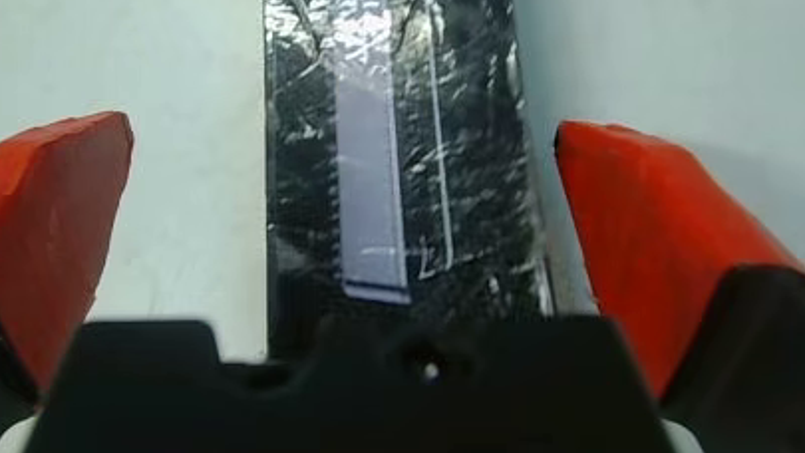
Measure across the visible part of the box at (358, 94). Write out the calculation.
Actual size ≈ 5.6 cm
Edges: (266, 107), (518, 73)
Size in pixels = √((518 - 266)² + (107 - 73)²) = 254 px
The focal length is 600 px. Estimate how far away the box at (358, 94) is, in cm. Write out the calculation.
Distance = focal length × actual size / size in pixels = 600 × 5.6 / 254 = 13.2 cm
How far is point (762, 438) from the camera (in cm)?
7.1
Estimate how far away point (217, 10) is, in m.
0.168
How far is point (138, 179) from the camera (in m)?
0.162
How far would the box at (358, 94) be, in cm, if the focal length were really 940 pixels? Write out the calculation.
Distance = focal length × actual size / size in pixels = 940 × 5.6 / 254 = 20.7 cm
